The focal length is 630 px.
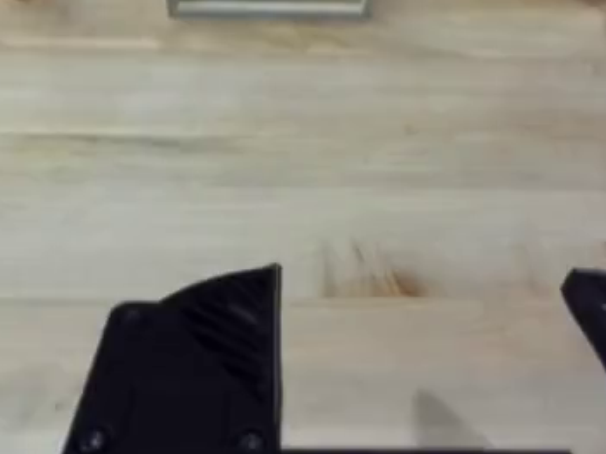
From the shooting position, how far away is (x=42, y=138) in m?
0.50

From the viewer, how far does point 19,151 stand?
1.620 feet

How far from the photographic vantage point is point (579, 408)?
0.43m

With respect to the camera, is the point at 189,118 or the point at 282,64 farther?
the point at 282,64

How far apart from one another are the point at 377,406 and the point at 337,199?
16.1 centimetres

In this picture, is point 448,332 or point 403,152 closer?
point 448,332

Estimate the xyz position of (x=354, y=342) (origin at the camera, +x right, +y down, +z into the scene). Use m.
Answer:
(0.036, 0.081, 0.443)

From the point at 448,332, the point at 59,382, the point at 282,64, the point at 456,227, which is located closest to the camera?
the point at 59,382

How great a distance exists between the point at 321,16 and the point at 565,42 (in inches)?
8.98

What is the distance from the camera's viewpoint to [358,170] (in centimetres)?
50.8

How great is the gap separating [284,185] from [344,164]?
0.05 m

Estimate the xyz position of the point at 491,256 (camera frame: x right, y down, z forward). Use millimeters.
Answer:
(143, 22, 482)

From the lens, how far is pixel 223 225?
477mm

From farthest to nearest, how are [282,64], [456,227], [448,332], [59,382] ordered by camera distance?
1. [282,64]
2. [456,227]
3. [448,332]
4. [59,382]

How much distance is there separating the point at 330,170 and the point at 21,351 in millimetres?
264

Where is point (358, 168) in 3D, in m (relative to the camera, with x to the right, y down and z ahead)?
(0.044, -0.047, 0.509)

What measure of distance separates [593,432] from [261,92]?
360 mm

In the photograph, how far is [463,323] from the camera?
0.46 meters

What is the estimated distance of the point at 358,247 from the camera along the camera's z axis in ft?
1.56

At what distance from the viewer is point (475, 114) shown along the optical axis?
1.783ft

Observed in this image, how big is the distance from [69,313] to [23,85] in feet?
0.70

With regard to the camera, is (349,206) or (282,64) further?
(282,64)

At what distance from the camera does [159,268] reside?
0.46m
